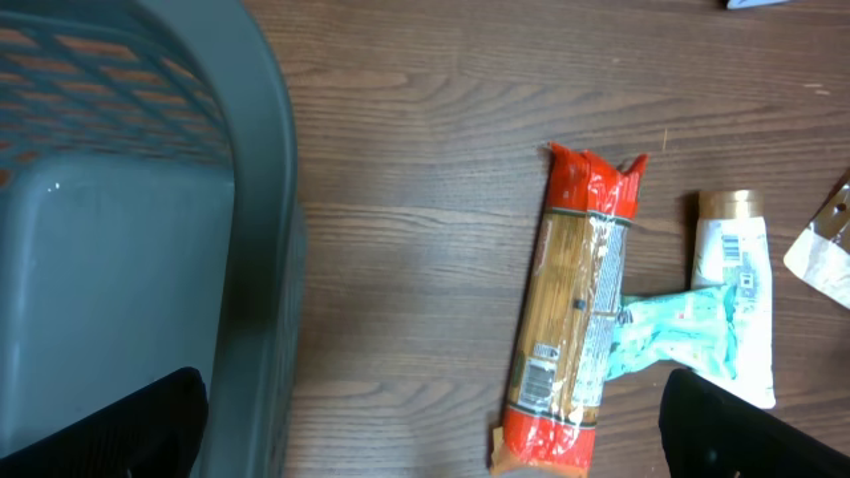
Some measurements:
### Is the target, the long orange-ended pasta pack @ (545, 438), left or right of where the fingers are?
right

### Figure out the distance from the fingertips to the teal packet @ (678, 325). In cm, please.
37 cm

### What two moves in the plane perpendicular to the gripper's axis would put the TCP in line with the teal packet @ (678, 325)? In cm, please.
right 23 cm, down 17 cm

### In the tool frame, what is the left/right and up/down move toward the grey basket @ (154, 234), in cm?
left 23 cm, down 8 cm

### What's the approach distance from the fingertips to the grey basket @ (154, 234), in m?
0.25 m

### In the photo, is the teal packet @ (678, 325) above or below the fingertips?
above

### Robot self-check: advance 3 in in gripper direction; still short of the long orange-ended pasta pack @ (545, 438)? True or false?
true

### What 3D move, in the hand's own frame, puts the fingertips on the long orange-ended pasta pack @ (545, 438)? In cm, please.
right 10 cm, down 25 cm, forward 19 cm

